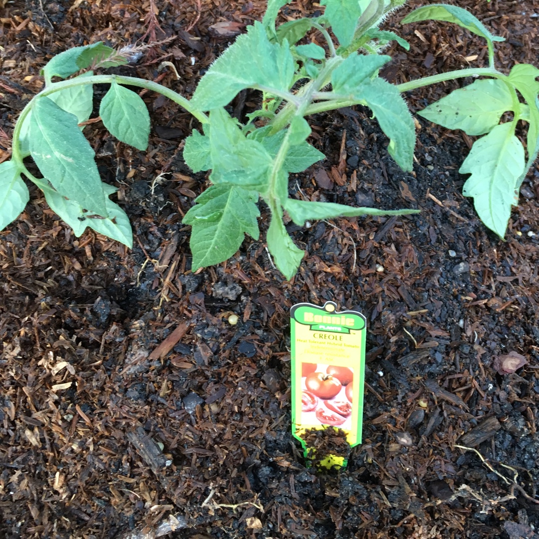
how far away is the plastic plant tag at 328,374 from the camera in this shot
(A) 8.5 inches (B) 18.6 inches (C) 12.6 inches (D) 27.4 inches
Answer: B
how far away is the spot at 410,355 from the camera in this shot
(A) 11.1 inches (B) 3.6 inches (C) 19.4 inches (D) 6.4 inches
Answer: C
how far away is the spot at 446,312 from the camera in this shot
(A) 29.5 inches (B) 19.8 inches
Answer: B
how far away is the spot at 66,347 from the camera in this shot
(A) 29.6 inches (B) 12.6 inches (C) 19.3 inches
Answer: C
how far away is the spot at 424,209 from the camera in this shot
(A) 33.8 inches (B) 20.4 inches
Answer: B
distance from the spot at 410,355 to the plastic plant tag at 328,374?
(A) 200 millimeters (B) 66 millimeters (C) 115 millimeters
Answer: B
